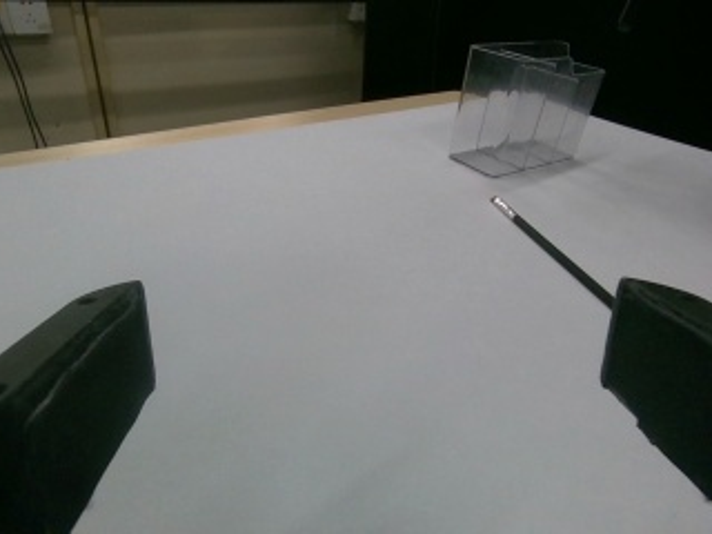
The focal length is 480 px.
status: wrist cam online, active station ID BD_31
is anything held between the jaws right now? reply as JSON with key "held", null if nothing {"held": null}
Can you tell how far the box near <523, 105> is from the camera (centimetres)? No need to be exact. From the viewpoint of this photo, the box near <523, 105> is 41 centimetres away.
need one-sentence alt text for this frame A dark pencil and a clear plastic holder on a white tabletop, seen between two black gripper fingers.
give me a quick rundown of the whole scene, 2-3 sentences A white tabletop with a light wood-coloured edge fills most of the view, with open black gripper fingers at the left and right. A dark pencil with a metal band near its end lies on the right, partly hidden by the right finger, and a clear plastic holder with compartments stands behind it. The background has a beige wall with a socket and cables on the left and a dark area on the right.
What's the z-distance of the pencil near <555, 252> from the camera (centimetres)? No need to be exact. From the lens, the pencil near <555, 252> is about 33 centimetres away.
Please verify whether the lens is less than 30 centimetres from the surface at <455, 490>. yes
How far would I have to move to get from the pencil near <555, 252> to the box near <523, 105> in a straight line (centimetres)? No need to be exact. The distance separating the pencil near <555, 252> and the box near <523, 105> is roughly 14 centimetres.
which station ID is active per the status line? BD_31
